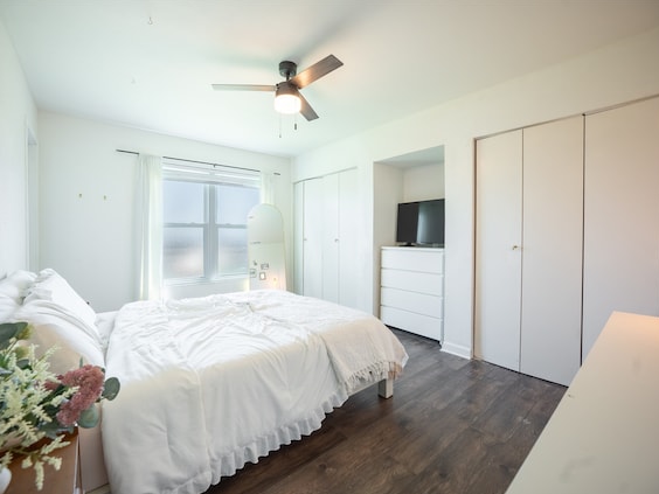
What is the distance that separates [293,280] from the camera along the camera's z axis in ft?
16.3

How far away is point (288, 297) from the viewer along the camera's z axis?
263cm

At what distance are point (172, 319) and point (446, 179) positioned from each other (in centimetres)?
283

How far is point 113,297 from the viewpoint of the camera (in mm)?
3279

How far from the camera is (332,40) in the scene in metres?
1.95

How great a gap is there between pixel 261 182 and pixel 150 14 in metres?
2.86

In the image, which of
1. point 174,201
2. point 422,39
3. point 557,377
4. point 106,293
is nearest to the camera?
point 422,39

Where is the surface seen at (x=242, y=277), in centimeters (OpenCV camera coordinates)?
(-140, 48, 443)

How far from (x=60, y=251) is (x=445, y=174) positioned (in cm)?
423

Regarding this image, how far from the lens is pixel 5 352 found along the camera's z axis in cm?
61

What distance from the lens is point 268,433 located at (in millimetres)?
1376

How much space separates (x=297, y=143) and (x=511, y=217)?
2.87 meters

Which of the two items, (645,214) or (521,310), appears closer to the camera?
(645,214)

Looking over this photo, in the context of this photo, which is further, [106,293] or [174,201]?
[174,201]

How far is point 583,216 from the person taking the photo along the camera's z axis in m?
2.26

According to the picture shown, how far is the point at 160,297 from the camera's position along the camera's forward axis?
3523mm

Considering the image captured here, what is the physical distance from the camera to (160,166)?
354 centimetres

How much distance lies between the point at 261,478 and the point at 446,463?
3.17 feet

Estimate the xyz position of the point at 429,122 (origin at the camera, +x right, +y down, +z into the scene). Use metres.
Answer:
(1.05, -1.33, 3.06)

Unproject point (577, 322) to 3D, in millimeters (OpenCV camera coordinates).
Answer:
(1925, 592, 2290)

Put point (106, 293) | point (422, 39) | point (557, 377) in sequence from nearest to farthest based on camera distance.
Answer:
point (422, 39), point (557, 377), point (106, 293)

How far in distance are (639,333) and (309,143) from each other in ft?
12.5
